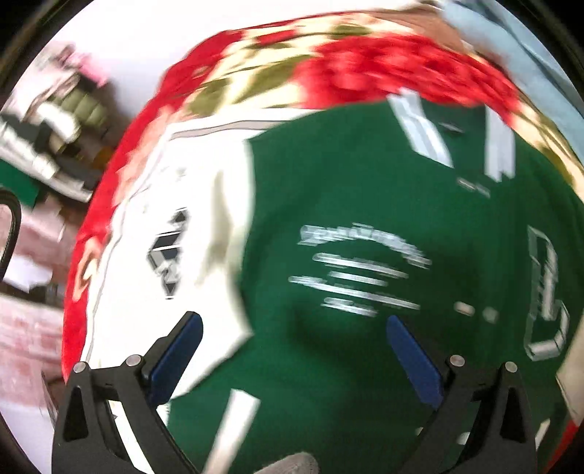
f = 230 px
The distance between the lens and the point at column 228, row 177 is 0.321 m.
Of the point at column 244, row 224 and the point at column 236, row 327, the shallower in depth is the point at column 236, row 327.
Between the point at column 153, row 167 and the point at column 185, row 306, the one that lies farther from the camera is the point at column 153, row 167.
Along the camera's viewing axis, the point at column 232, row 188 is 0.310 m out.
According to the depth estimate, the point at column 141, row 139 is 0.518 m from the camera.
